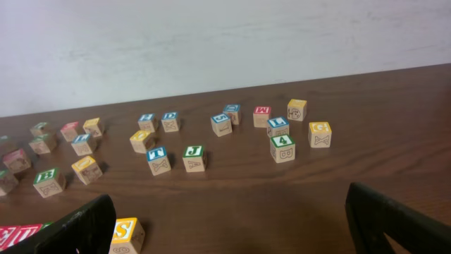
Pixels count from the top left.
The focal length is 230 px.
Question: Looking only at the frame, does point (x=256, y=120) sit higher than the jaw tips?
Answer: Yes.

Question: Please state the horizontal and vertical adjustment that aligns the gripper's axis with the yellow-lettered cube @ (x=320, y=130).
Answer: Move the gripper 0.150 meters right and 0.084 meters down.

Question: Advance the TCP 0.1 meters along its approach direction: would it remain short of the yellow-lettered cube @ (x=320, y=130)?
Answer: Yes

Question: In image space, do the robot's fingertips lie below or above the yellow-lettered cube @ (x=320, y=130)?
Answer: The robot's fingertips appear below the yellow-lettered cube @ (x=320, y=130) in the shot.

